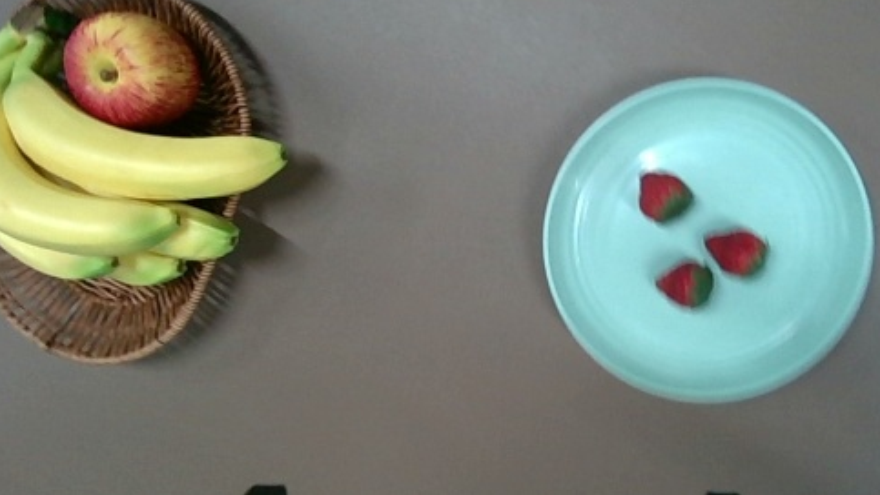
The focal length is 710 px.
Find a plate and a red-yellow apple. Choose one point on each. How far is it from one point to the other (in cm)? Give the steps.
Plate: at (791, 148), depth: about 43.0 cm
Red-yellow apple: at (132, 70), depth: about 42.6 cm
Gap in the image plane: about 40.5 cm
Depth gap = 43.0 - 42.6 = 0.4 cm
Total distance = sqrt(gap in the image plane^2 + depth gap^2) = sqrt(40.5^2 + 0.4^2) = 40.5 cm
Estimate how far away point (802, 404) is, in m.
0.465
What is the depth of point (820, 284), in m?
0.439
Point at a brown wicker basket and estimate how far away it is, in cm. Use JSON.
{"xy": [110, 339], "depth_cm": 51.8}
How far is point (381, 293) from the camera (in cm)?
50.1
